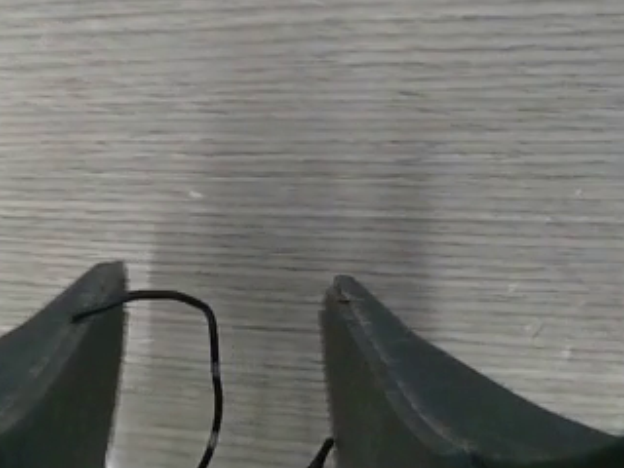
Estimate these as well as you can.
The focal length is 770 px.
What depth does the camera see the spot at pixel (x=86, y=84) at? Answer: 17.3 centimeters.
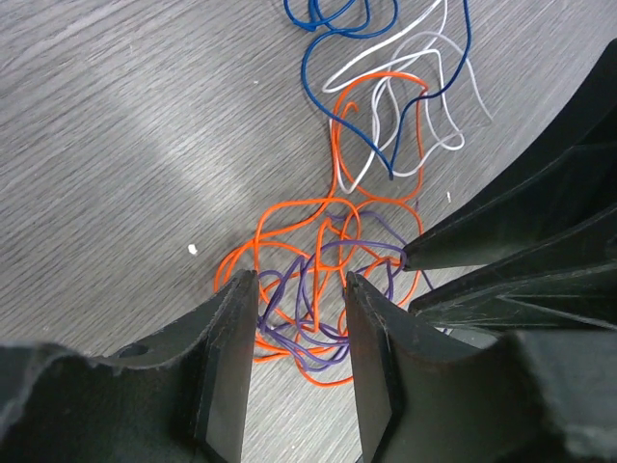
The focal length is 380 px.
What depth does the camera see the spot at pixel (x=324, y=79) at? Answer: 19.5 centimeters.
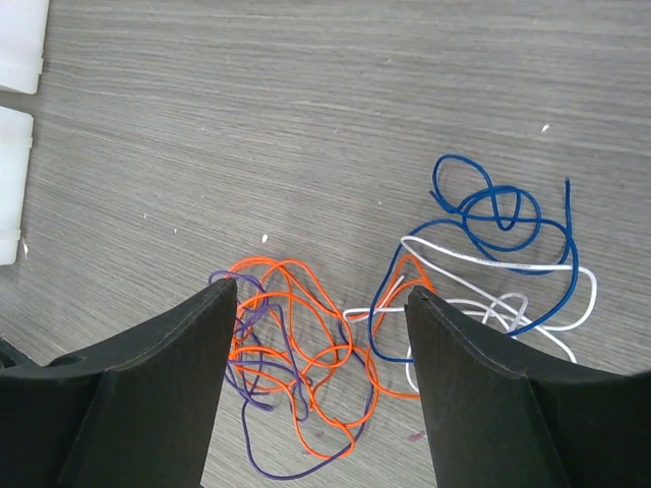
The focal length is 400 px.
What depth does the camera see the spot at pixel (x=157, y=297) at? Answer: 30.7 centimeters.
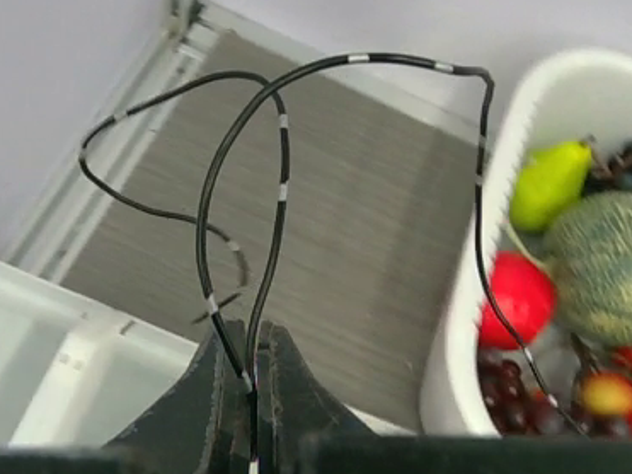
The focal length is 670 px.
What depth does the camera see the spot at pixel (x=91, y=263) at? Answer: 52.7 centimeters.
